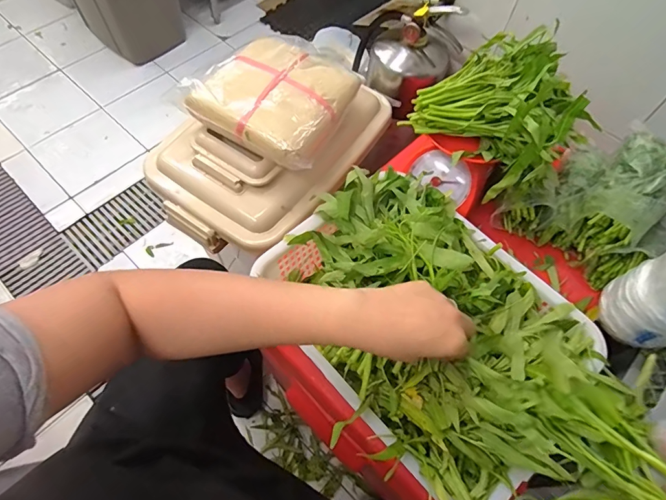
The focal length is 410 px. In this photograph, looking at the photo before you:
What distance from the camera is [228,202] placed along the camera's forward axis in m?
0.702

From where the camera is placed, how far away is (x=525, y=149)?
0.563 meters

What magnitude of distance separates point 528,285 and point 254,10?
1.970 metres

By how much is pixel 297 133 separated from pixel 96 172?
3.919 ft

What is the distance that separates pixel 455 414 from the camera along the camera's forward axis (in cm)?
44.4

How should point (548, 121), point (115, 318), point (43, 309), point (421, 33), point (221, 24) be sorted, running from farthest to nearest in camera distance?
point (221, 24) → point (421, 33) → point (548, 121) → point (115, 318) → point (43, 309)

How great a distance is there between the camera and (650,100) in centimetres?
69.4

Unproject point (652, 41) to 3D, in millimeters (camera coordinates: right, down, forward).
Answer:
(513, -334, 662)

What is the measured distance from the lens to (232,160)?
727 mm

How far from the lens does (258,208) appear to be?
707mm

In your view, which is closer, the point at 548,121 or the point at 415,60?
the point at 548,121

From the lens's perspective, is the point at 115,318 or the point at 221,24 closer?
the point at 115,318

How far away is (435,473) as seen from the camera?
0.427m

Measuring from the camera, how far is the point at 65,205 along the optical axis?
1.446m

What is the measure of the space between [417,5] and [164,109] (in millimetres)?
1146

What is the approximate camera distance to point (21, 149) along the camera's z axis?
5.003 ft

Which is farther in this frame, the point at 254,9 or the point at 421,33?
the point at 254,9

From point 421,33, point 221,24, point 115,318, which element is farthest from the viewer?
point 221,24

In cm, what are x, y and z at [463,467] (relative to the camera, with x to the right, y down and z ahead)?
(14.8, 24.6, 46.5)

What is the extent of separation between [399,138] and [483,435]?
0.716m

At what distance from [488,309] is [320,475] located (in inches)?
30.09

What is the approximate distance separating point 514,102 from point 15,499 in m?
0.634

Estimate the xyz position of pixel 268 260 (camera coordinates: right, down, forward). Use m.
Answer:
(-0.088, 0.014, 0.551)
